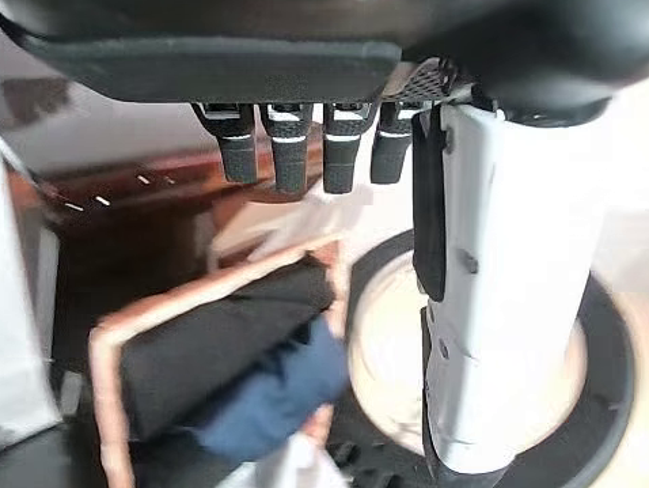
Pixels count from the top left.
| estimated 3D distance, the blue garment seen at [274, 396] to the black garment seen at [219, 343] | 3.0 inches. |
| depth to point [213, 428] | 14.0 inches. |
| point [268, 298] depth beyond point [57, 264] | 2.8 inches. |
| more distant: the blue garment seen at [274, 396] or point [623, 261] | Point [623, 261]. |
| point [281, 313] camera depth | 15.7 inches. |
| 3D distance between point [300, 261] and point [268, 298] | 1.9 inches. |
| camera range to the black garment seen at [219, 343] | 14.2 inches. |
